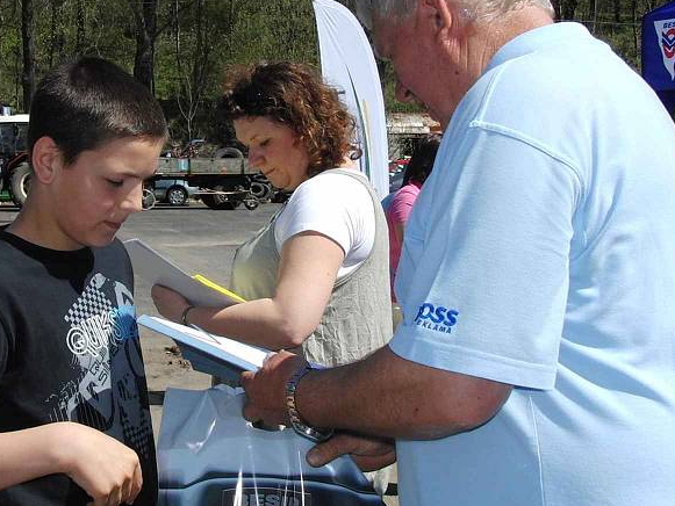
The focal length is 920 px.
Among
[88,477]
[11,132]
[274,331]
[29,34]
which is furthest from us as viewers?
[29,34]

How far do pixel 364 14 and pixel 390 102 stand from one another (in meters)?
31.2

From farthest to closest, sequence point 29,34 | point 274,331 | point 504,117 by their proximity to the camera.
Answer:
point 29,34 > point 274,331 > point 504,117

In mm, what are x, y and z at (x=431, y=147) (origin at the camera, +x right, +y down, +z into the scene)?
(574, -642, 5616)

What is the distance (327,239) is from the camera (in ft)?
7.09

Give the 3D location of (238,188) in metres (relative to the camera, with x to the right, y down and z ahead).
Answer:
(-2.39, -1.56, 22.23)

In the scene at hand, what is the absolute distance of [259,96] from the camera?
2460 mm

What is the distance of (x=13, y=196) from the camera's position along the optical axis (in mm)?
20228

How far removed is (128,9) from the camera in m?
37.3

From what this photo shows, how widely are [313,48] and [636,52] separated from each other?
38.6ft

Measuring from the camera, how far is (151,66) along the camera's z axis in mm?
31683

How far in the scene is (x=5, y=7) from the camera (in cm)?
3783

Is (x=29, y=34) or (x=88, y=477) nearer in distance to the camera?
(x=88, y=477)

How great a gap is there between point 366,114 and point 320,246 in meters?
3.27

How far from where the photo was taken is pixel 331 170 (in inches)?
95.1

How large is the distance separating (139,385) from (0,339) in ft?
1.34

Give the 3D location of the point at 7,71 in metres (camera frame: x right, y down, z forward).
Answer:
(-14.36, -7.91, 39.66)

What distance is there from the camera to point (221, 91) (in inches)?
102

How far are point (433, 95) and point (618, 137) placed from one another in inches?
14.4

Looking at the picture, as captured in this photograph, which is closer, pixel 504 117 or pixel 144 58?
pixel 504 117

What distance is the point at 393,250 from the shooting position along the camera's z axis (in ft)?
16.0

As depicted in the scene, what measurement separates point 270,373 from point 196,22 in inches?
1546

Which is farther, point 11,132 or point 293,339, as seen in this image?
point 11,132
